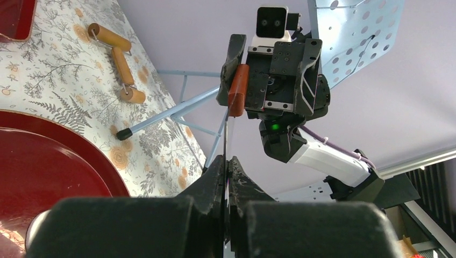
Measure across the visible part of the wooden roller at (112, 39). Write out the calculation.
Actual span ≈ 10.0 cm
Opposite edges: (88, 27), (130, 48)
Span in pixels = sqrt((130 - 88)^2 + (48 - 27)^2) = 47 px
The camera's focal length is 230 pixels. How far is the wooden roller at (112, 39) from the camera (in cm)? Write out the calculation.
Depth = focal length * actual span / span in pixels = 230 * 10.0 / 47 = 48.9 cm
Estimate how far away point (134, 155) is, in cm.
47.3
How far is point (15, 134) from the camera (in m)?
0.27
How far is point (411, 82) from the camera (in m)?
0.73
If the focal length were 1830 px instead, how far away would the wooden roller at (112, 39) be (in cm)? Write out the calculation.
Depth = focal length * actual span / span in pixels = 1830 * 10.0 / 47 = 389.4 cm
